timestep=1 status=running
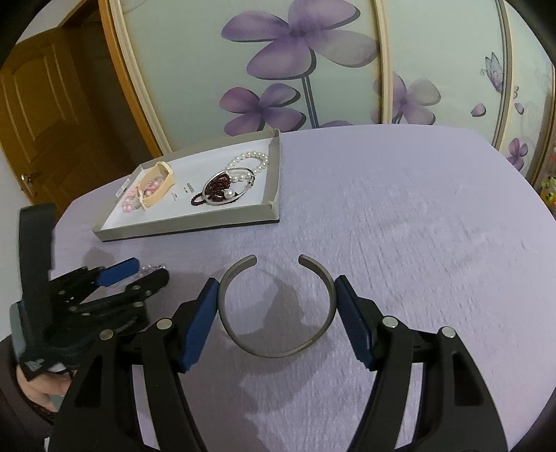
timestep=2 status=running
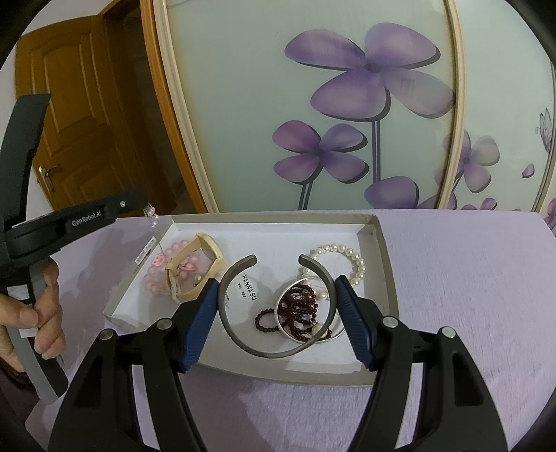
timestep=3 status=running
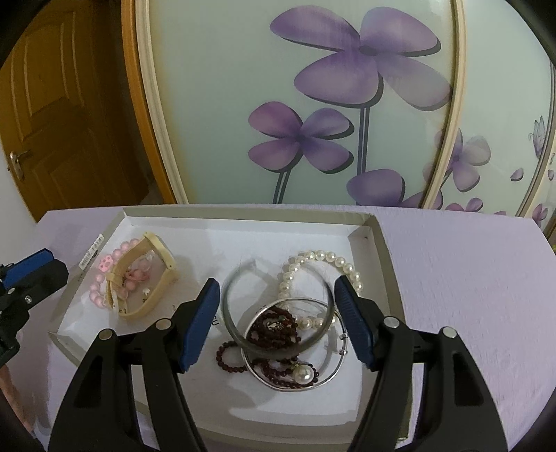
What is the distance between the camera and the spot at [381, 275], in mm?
156 mm
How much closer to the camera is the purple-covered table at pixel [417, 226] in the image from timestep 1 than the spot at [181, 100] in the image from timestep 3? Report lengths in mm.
266 mm
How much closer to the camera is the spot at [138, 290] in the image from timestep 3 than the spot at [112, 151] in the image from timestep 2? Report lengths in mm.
944 mm
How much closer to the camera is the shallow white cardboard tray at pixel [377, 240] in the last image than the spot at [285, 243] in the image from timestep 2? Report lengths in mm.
85 mm
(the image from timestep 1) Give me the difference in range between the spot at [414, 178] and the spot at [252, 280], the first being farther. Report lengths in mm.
49 mm
